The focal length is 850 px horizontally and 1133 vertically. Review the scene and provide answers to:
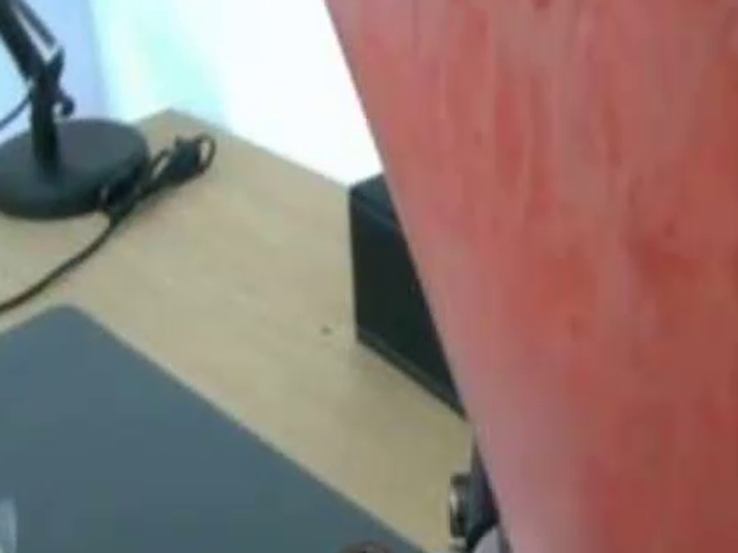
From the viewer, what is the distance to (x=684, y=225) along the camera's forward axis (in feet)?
0.156

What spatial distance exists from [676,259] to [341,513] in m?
0.486

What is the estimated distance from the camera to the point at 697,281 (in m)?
0.048

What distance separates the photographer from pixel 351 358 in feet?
2.114

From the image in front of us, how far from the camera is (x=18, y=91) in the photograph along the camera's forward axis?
117.7 cm

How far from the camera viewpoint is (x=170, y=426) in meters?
0.598

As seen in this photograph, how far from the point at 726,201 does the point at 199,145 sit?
2.893ft

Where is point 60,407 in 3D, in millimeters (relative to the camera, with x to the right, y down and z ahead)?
(-205, 68, 624)

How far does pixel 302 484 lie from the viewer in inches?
21.43

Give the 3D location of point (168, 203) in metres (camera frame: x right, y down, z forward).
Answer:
(-0.183, -0.051, 0.857)

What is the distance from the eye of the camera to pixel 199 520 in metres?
0.529

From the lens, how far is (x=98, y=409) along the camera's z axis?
0.617 m

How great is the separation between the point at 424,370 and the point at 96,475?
0.701ft

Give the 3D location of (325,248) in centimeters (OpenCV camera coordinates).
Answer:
(-3.5, -1.8, 77.2)

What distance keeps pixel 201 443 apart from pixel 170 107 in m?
0.545

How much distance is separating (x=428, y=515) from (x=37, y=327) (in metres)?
0.349

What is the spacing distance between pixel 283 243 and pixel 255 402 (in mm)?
191

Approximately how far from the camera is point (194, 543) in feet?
1.688
